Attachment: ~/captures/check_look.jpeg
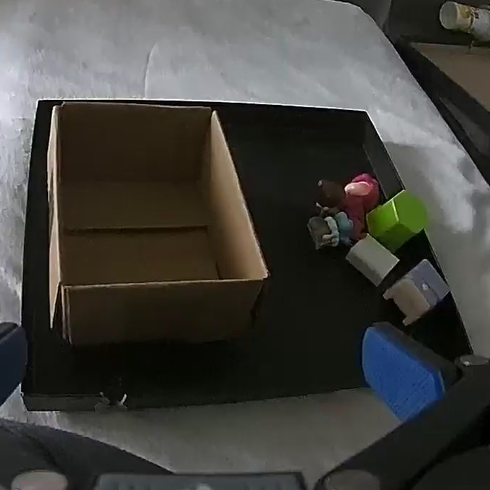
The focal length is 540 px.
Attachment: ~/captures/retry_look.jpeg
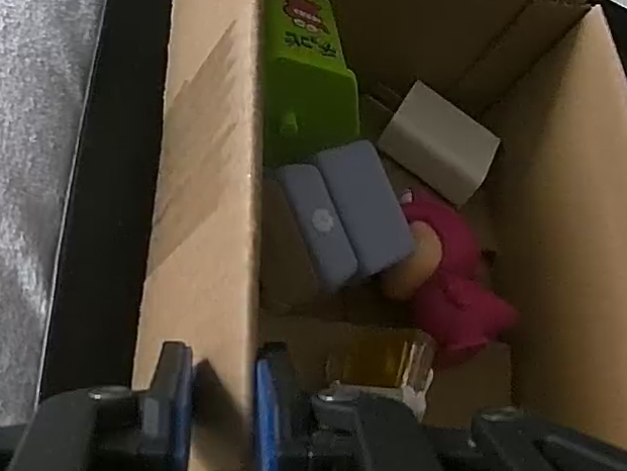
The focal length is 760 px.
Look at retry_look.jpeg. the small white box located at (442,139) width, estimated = 1.8 inches.
